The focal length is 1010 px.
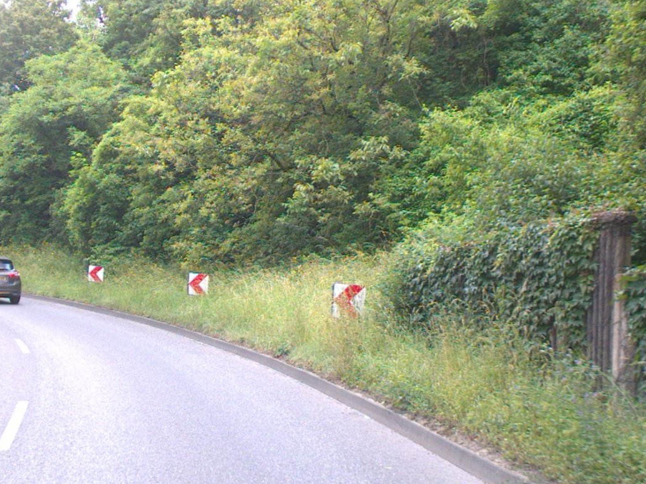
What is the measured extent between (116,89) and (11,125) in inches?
191

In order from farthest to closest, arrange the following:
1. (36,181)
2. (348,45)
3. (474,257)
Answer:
(36,181)
(348,45)
(474,257)

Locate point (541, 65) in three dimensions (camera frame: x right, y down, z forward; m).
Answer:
(5.02, -3.88, 23.70)

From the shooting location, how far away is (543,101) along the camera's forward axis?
19.9 m

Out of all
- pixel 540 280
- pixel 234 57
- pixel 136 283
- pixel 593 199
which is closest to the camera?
pixel 540 280

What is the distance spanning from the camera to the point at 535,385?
796cm

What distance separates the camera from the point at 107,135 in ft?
131

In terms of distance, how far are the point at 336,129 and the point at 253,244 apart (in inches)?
255

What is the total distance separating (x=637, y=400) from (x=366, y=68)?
19.2 metres

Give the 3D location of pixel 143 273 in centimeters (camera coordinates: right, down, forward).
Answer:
(-600, 100, 3346)

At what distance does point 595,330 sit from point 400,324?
469 centimetres

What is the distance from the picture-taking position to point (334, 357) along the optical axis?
13.2 metres

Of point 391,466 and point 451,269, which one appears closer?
point 391,466

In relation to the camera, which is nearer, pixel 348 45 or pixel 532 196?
pixel 532 196

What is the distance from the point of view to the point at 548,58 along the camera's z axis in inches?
941

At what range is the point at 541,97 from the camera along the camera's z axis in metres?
23.9

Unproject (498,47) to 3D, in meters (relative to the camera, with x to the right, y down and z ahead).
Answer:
(4.29, -4.55, 25.11)

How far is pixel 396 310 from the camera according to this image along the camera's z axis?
45.2 feet

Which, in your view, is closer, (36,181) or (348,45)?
(348,45)

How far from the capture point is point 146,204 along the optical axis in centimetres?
3572

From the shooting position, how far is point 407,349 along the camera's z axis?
37.8ft

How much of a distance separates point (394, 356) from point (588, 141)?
9421 millimetres

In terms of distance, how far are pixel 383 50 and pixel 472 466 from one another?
60.7 feet
